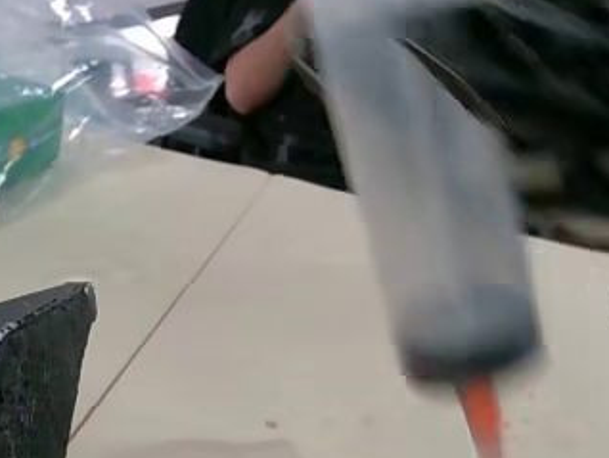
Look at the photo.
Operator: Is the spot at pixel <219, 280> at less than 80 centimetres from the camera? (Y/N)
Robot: Y
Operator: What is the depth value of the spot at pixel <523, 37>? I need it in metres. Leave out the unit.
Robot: 0.193
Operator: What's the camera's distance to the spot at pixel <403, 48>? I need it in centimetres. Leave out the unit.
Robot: 18.8
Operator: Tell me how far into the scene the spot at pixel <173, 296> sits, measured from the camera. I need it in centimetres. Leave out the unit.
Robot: 51.0
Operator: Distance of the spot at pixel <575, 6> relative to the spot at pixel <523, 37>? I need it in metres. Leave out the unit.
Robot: 0.062
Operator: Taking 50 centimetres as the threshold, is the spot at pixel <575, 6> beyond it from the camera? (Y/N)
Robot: N
